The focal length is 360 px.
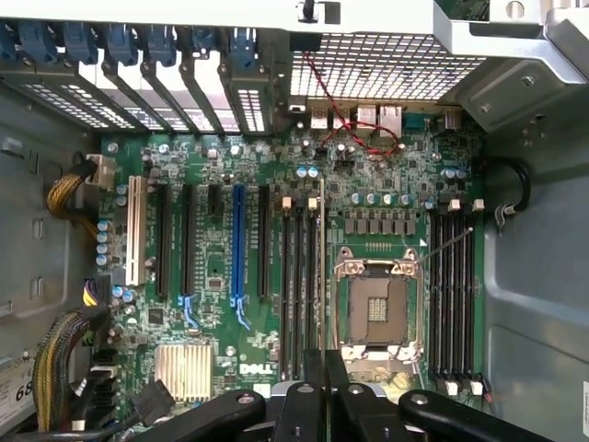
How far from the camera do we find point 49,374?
21.0cm

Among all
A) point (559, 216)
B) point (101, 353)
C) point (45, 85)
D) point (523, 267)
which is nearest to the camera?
point (45, 85)

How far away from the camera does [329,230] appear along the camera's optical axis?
0.993 ft

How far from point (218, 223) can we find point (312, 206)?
0.079 m

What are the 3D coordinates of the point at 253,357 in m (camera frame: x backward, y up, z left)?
(-0.298, -0.109, 0.033)

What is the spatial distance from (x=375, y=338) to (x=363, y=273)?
0.055m

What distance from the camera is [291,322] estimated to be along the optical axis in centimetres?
29.8

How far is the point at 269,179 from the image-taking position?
30.3cm

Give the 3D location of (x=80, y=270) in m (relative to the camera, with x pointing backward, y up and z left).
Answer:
(-0.279, -0.035, 0.166)

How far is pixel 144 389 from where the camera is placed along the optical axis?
244 millimetres

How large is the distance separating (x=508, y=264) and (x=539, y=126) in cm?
10.8

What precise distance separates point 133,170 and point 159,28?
0.151 meters

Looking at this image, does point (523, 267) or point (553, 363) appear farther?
point (523, 267)

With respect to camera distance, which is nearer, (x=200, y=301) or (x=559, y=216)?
(x=559, y=216)

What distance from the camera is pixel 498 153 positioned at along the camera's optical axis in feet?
0.947

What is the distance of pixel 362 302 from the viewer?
11.83 inches

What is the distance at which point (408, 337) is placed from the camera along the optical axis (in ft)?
0.988

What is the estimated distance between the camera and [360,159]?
306 mm

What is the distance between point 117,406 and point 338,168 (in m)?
0.266

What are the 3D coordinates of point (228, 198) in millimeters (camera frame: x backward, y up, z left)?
(-301, 22, 54)

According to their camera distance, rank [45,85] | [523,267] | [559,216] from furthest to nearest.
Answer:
[523,267]
[559,216]
[45,85]

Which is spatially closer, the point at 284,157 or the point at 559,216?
the point at 559,216

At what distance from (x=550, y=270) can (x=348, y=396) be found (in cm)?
20.6
